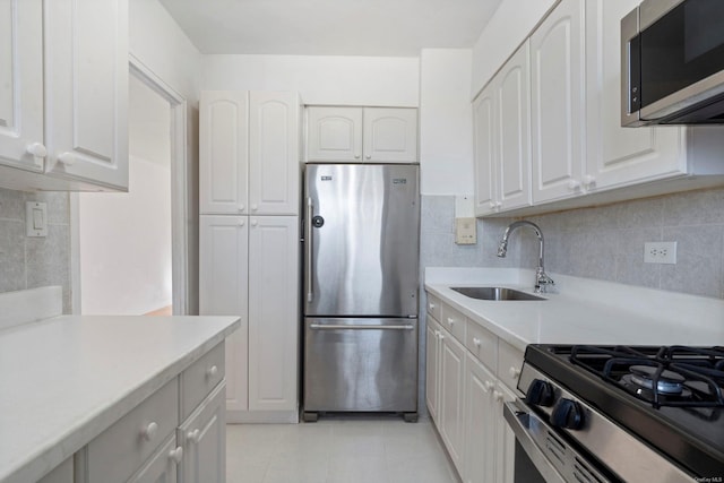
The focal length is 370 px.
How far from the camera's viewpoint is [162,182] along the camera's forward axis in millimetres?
6137

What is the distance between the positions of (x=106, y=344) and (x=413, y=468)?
5.45 ft

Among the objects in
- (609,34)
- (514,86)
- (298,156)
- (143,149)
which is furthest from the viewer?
(143,149)

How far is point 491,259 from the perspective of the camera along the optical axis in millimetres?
2602

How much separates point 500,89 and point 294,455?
7.76ft

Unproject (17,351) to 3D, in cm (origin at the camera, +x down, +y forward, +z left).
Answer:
(28, 95, 88)

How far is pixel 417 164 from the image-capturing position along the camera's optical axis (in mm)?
2629

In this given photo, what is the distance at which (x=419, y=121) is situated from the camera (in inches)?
106

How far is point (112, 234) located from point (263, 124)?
380 centimetres

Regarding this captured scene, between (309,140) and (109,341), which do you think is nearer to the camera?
(109,341)

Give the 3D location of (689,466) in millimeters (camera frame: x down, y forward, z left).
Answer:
(312, 514, -454)

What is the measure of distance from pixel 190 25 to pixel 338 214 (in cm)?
151

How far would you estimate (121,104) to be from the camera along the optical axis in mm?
1283

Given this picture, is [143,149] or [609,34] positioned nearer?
[609,34]

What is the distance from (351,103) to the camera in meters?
2.72

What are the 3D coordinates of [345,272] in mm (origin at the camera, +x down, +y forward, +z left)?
(201, 2447, 108)

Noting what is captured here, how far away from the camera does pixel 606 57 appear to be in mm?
1191

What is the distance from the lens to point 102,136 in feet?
3.86

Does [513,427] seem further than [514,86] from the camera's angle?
No

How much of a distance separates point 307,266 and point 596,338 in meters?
1.71

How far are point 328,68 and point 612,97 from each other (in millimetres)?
2049

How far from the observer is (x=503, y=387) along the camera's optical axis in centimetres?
124

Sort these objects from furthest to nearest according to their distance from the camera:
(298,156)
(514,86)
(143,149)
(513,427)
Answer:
(143,149) → (298,156) → (514,86) → (513,427)
